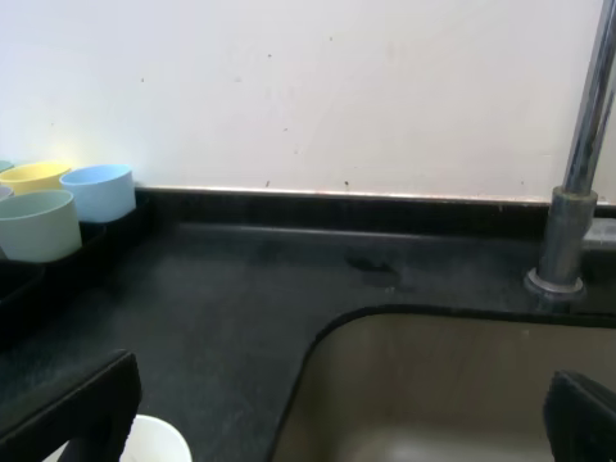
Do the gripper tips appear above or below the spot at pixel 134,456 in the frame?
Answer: above
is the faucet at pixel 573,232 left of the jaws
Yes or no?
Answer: no
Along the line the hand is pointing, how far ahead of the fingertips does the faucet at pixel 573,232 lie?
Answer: 25.5 cm
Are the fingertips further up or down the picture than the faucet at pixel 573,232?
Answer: down
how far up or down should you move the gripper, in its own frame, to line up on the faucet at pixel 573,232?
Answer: down by 9.8 cm
